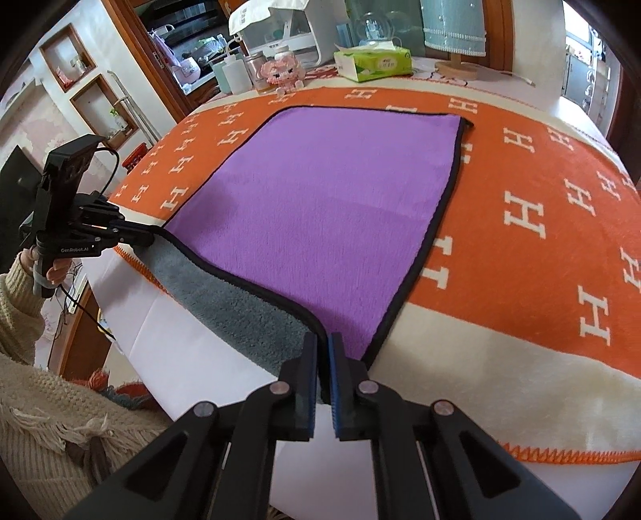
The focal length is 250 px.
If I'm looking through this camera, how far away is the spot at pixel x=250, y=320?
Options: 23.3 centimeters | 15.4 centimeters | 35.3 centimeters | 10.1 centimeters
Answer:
15.4 centimeters
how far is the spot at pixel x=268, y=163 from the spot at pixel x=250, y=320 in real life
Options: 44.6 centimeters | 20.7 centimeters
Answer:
20.7 centimeters
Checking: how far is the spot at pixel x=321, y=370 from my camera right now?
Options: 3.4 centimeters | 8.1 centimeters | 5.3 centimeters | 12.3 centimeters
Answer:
12.3 centimeters
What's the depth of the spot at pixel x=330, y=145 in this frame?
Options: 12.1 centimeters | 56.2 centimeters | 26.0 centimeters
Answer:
26.0 centimeters
